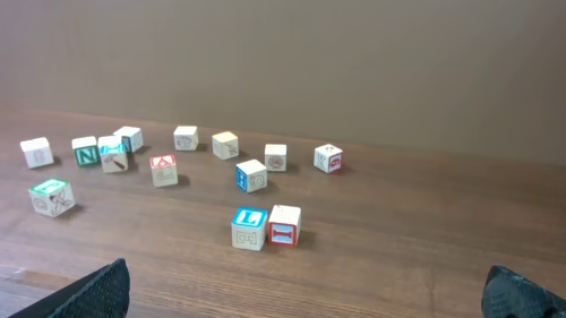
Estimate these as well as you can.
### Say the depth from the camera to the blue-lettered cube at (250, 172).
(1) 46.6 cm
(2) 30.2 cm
(1)

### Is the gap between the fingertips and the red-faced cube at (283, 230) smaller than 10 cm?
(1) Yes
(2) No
(2)

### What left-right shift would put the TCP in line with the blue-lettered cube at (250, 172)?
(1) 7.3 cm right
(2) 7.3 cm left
(2)

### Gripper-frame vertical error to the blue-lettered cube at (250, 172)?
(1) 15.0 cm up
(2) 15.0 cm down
(2)

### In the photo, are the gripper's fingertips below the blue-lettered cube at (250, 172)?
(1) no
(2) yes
(2)

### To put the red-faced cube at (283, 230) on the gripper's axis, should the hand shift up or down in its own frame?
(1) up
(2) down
(2)

